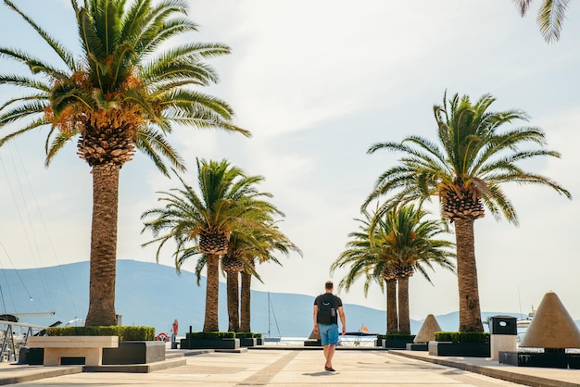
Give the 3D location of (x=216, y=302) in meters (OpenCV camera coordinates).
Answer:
(-3.50, 5.18, 34.84)

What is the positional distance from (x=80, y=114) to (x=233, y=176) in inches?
636

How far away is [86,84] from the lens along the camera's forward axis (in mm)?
18562

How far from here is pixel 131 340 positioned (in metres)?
16.9

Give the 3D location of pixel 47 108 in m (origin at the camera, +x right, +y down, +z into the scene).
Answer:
(-6.34, -2.22, 19.19)

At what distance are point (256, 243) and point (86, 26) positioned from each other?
63.8ft

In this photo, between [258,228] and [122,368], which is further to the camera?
[258,228]

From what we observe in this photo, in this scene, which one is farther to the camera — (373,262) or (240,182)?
(373,262)

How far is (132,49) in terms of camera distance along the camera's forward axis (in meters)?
18.2

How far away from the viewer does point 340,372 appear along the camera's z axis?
1498 cm

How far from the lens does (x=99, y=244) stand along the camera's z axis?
1836cm

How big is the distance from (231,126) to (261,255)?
17.3 m

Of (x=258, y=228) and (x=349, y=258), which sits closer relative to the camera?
(x=258, y=228)

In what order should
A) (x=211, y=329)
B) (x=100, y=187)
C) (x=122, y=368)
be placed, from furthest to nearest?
(x=211, y=329) → (x=100, y=187) → (x=122, y=368)

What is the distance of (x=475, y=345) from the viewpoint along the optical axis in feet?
82.9

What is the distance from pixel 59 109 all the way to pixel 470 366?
36.9 feet

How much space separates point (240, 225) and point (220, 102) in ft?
44.3

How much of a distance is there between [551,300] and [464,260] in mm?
9502

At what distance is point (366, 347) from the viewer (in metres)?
47.0

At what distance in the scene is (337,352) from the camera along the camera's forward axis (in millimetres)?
38094

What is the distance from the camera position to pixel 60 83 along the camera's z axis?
1825 cm

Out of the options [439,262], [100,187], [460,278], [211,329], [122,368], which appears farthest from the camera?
[439,262]

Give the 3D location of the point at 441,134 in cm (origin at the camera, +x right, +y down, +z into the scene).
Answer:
(567, -220, 2745)
